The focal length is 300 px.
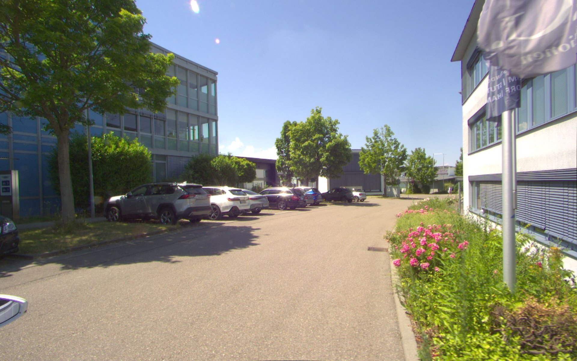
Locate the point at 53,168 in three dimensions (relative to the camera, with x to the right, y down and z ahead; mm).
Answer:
(-11750, -847, 14693)

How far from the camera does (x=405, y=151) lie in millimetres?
40832

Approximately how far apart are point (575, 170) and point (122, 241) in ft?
37.5

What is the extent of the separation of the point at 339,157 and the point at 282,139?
8.42 m

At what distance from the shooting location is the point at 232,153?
24.4 m

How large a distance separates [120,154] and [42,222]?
4.61 metres

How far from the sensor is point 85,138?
14.6 metres

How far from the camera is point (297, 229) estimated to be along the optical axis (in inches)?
456

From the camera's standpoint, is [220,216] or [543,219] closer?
[543,219]

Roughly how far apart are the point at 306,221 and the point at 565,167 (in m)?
9.32

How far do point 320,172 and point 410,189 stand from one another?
4306 cm

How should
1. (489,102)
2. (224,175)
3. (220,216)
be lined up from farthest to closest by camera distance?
(224,175)
(220,216)
(489,102)

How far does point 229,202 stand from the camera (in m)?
13.3

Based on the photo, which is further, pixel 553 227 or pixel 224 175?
pixel 224 175

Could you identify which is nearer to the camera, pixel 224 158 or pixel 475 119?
pixel 475 119

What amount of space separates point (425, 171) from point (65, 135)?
6520 cm

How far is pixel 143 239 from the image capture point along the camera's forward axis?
28.0ft

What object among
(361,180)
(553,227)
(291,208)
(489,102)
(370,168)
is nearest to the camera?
(489,102)

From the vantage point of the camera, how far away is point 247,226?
1197 centimetres

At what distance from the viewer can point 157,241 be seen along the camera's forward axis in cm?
843

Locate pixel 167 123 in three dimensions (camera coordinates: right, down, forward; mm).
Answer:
(-9560, -4704, 23246)

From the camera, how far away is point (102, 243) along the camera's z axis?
751 centimetres

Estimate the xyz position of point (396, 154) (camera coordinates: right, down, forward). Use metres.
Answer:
(14.60, -4.07, 39.89)
